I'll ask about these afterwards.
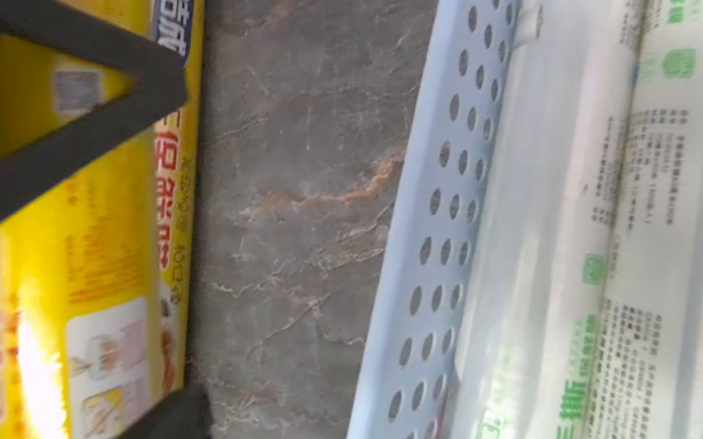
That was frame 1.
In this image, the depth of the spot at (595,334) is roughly 0.174 meters.
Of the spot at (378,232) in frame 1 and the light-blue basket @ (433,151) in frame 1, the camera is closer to the light-blue basket @ (433,151) in frame 1.
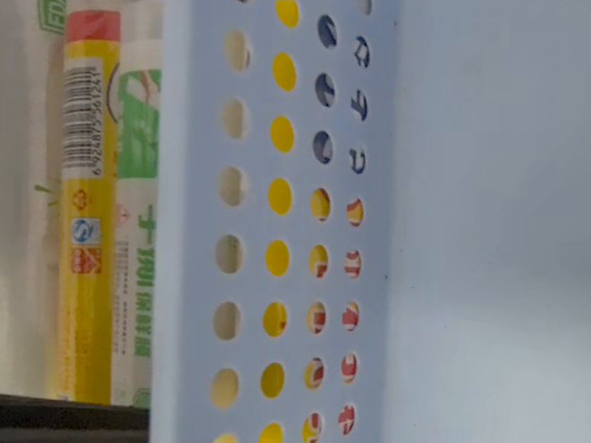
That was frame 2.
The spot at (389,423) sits 0.189 meters from the camera.
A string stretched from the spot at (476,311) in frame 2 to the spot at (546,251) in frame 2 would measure 0.027 meters.
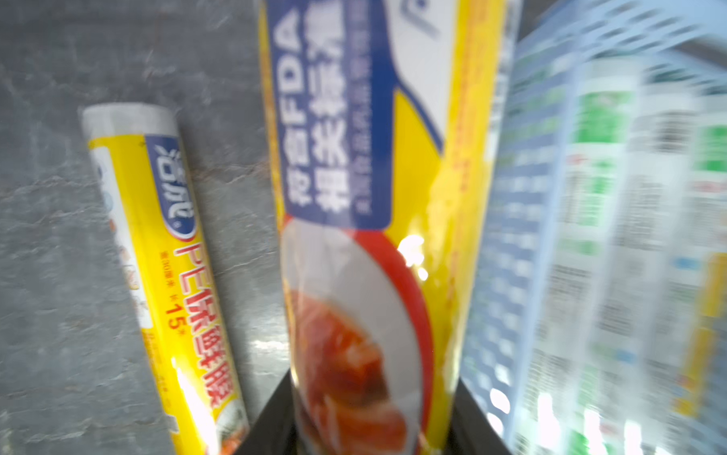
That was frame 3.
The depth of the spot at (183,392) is 0.156 meters.
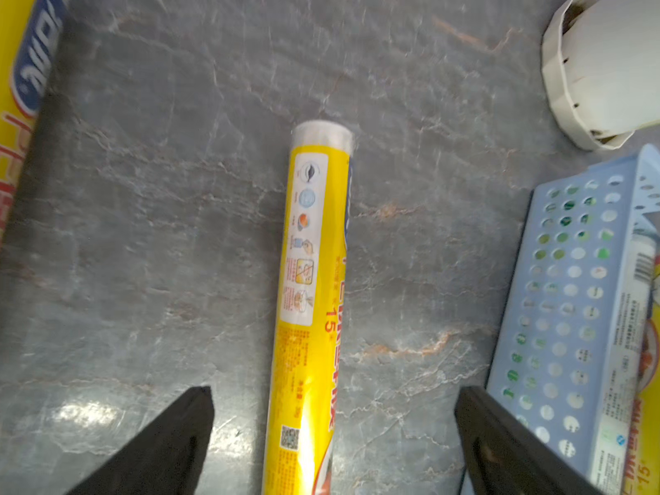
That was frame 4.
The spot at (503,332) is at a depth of 0.260 meters.
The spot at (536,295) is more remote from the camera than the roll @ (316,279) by 0.092 meters.
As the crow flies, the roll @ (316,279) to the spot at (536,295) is 0.212 meters.
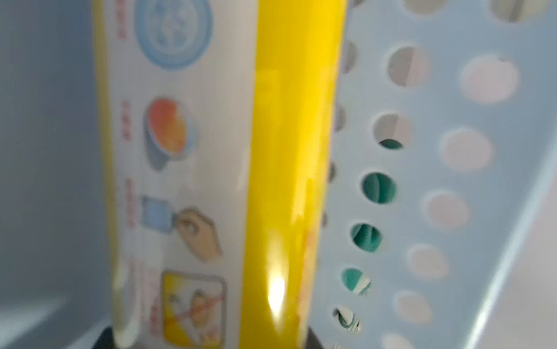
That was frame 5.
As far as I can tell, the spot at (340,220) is 0.113 meters from the camera.
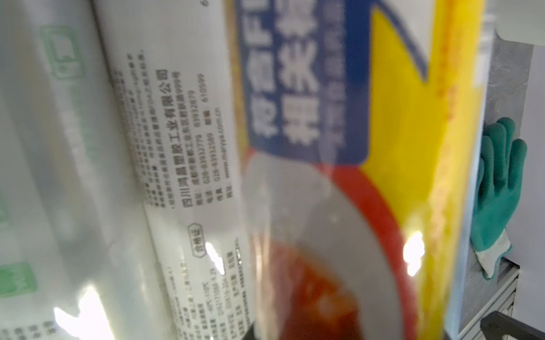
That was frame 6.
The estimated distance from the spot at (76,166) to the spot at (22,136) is 0.013 meters.
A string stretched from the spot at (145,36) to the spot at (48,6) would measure 0.021 meters.
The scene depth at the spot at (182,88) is 0.103 meters.
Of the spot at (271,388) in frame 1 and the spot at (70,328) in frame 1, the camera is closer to the spot at (70,328) in frame 1.
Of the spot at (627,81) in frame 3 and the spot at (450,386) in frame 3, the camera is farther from the spot at (627,81) in frame 3.
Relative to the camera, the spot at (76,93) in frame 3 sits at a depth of 0.159 meters.
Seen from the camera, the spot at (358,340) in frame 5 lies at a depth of 0.126 meters.
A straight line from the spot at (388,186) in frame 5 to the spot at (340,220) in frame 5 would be 0.017 meters long.
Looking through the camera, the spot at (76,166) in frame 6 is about 0.101 meters away.
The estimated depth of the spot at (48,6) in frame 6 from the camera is 0.087 meters.
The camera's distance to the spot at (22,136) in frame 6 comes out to 0.096 meters.
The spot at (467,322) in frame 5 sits 0.110 meters from the camera.
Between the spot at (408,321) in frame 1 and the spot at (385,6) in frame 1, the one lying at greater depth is the spot at (385,6) in frame 1.
